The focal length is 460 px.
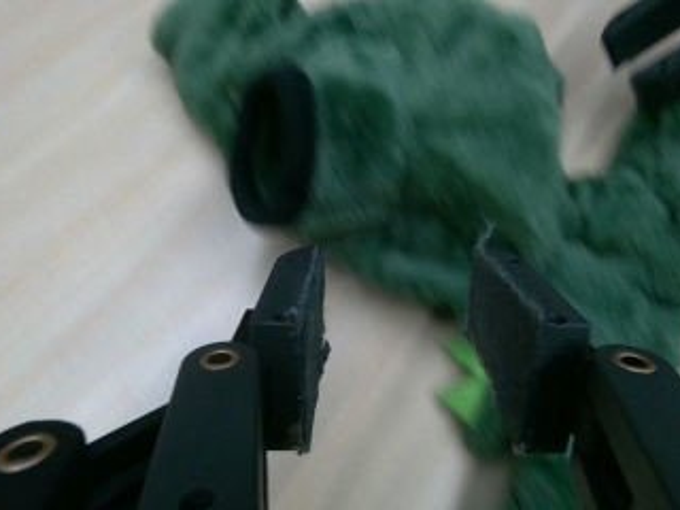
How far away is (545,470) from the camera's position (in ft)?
0.481

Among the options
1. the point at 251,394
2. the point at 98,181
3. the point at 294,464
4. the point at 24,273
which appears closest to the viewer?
the point at 251,394

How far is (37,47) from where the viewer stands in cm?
23.2

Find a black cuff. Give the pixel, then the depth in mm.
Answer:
[273,145], 169 mm

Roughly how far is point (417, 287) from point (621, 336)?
0.076 m

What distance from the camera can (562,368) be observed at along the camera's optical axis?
72 millimetres

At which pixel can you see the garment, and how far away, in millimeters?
[460,160], 153 millimeters

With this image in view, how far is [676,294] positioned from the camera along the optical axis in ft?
0.544

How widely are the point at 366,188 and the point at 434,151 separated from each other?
2.6 cm

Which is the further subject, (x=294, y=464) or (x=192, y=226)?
(x=192, y=226)

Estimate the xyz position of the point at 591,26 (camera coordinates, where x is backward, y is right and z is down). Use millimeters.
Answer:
(-265, 149, -135)

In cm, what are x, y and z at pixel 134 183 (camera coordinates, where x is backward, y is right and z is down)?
(-19.9, -8.7, -3.0)

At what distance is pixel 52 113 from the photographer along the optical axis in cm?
21.4

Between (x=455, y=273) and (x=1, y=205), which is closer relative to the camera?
(x=455, y=273)

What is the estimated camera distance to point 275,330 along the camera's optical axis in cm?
7.4

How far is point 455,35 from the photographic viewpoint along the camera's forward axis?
0.570 feet

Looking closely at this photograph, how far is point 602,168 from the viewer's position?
0.711 feet

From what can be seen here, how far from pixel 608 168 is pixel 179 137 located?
0.648 ft

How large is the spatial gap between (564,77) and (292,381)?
0.242m
